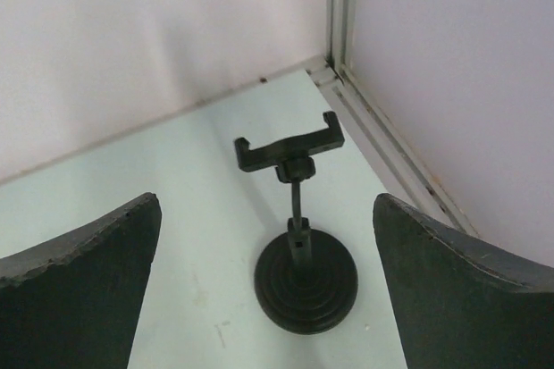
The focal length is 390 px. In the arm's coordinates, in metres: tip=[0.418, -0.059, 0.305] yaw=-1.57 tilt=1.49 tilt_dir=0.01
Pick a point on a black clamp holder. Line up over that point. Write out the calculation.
Black clamp holder: pixel (306, 275)
Spot straight below the gripper: (307, 338)
Error right in the picture ≈ 0.005 m
Error up in the picture ≈ 0.054 m
Picture right, in the arm's axes = (cos(yaw), sin(yaw)) = (cos(-1.57), sin(-1.57)) = (0.001, -1.000)
Picture up, in the arm's axes = (-sin(yaw), cos(yaw)) = (1.000, 0.001)
Move = error right × picture right + error up × picture up = 0.005 × (0.001, -1.000) + 0.054 × (1.000, 0.001) = (0.054, -0.005) m
Target = tip + move = (0.418, -0.059) + (0.054, -0.005) = (0.472, -0.064) m
Length of the move = √(0.054² + (-0.005)²) = 0.054 m
Lined up before the move (within 0.02 m)? 0.054 ≥ 0.02, so no
